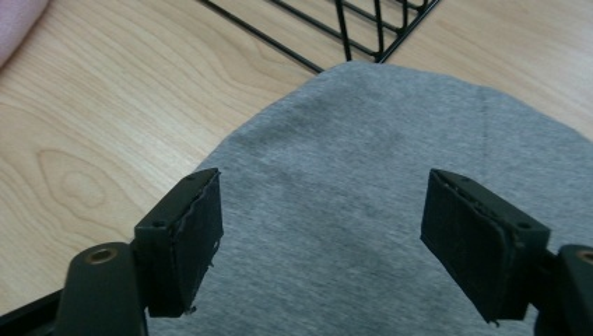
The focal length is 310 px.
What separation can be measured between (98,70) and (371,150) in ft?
0.519

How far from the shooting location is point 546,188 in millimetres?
151

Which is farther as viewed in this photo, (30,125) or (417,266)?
(30,125)

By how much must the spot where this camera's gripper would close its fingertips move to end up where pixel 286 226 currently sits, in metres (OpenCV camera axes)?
(-0.013, 0.019, 0.023)

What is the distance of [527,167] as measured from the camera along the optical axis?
156mm

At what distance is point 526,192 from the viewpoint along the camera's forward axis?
0.150m

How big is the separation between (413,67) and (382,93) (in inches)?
1.85

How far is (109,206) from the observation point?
0.137 m

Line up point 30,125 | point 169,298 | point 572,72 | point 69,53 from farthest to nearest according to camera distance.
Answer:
point 572,72
point 69,53
point 30,125
point 169,298

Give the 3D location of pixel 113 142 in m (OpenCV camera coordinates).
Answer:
(-0.091, -0.013, 0.152)

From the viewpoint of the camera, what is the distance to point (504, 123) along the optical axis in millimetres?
168

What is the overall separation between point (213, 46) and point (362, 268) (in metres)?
0.152

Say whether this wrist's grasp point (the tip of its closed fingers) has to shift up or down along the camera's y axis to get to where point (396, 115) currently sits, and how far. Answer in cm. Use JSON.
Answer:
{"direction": "up", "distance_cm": 3.4}

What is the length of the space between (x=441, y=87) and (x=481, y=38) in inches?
2.72

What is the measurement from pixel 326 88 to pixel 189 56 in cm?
8.9

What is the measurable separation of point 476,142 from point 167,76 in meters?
0.175

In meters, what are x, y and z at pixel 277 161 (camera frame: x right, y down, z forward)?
(-0.009, -0.003, 0.146)

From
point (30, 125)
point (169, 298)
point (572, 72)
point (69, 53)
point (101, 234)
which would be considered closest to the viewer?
point (169, 298)

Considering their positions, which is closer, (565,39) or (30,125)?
(30,125)

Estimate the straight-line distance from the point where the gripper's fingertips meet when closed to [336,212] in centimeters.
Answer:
3.1

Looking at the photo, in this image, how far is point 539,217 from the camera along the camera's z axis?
144 millimetres

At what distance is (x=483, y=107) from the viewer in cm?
17.2

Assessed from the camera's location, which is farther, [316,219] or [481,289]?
[316,219]

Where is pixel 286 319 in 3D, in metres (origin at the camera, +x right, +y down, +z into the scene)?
(-0.004, 0.060, 0.119)

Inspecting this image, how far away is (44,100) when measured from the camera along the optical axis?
0.160 m

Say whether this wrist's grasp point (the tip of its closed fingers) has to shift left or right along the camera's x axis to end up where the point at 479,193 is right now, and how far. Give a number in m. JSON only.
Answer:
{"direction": "right", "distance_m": 0.038}

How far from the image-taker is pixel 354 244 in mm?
133
